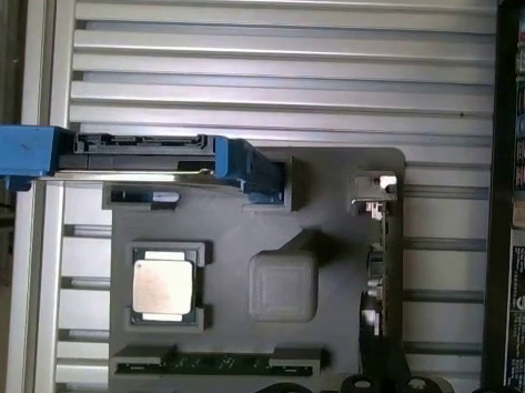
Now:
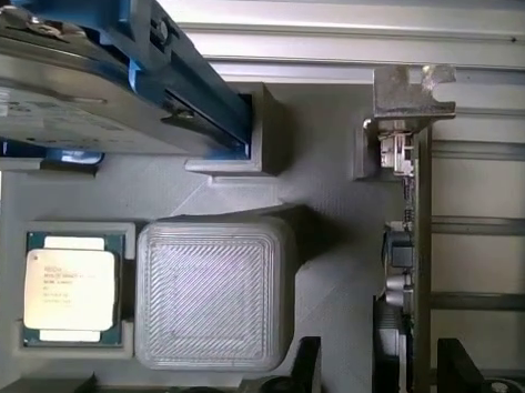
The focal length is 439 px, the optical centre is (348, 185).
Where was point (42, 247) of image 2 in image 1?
[143, 258]
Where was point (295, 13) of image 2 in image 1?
[310, 97]
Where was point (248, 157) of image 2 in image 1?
[281, 201]
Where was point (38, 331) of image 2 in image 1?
[141, 314]
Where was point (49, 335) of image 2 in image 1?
[148, 317]
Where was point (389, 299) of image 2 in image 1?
[369, 293]
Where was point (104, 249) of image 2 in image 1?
[185, 260]
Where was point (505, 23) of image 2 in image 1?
[455, 103]
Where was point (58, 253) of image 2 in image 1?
[154, 263]
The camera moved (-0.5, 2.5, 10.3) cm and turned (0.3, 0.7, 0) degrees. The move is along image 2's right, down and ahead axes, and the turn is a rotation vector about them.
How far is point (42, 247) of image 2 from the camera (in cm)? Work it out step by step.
Same point in image 1: (143, 258)
Lens distortion: small
Corrected for the turn = (143, 258) rotated by (-0.3, -0.7, 0) degrees = (136, 261)
Parallax in x = 136 - 42 = 94 px
Pixels from centre = 136 - 348 = -212 px
Depth = (focal length * move right - pixels from centre * move ahead) / parallax = (439 * (-0.5) - (-212) * 10.3) / 94 = (-219.5 - (-2183.6)) / 94 = 1964.1 / 94 = 20.9 cm
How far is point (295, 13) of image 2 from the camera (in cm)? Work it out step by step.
Same point in image 1: (310, 97)
Lens distortion: small
Corrected for the turn = (310, 97) rotated by (-0.3, -0.7, 0) degrees = (305, 99)
Parallax in y = 99 - 13 = 86 px
Pixels from centre = 99 - 185 = -86 px
Depth = (focal length * move down - pixels from centre * move ahead) / parallax = (439 * 2.5 - (-86) * 10.3) / 86 = (1097.5 - (-885.8)) / 86 = 1983.3 / 86 = 23.1 cm
